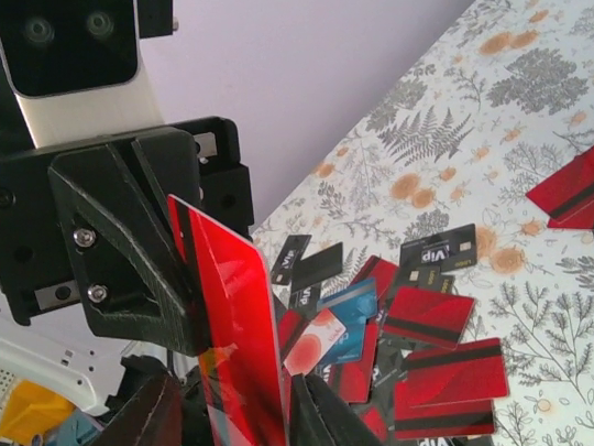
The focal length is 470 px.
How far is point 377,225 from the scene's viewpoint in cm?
61.9

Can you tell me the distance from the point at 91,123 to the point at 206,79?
0.588 meters

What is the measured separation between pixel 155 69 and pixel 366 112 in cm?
36.1

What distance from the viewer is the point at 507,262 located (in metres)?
0.471

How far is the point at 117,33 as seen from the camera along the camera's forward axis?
148mm

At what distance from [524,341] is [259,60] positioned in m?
0.532

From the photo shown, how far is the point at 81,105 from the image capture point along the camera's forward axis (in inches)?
6.10

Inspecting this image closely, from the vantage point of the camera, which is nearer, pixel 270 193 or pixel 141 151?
pixel 141 151

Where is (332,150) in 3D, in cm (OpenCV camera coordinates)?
(5.6, -12.1, 80.6)

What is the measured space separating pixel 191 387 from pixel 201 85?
44.3 centimetres

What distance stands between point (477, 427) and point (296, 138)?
1.758 feet

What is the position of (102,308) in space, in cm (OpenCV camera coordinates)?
(-6.4, 2.8, 14.7)

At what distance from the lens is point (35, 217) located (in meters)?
0.150

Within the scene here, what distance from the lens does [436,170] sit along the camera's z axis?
1.999 feet

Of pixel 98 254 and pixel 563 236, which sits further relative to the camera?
pixel 563 236

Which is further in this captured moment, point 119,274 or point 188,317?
point 119,274

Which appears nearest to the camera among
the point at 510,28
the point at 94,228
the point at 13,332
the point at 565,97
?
the point at 94,228

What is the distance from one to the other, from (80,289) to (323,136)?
2.311 feet

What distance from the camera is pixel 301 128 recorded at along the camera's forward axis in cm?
80.5

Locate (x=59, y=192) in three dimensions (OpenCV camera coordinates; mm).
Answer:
(-75, -10, 140)

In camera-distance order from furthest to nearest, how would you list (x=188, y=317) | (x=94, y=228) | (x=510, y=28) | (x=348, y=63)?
(x=348, y=63) → (x=510, y=28) → (x=94, y=228) → (x=188, y=317)

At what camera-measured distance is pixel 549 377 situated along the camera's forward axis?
0.388 m

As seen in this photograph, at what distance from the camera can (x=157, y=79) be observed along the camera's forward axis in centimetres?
68.8
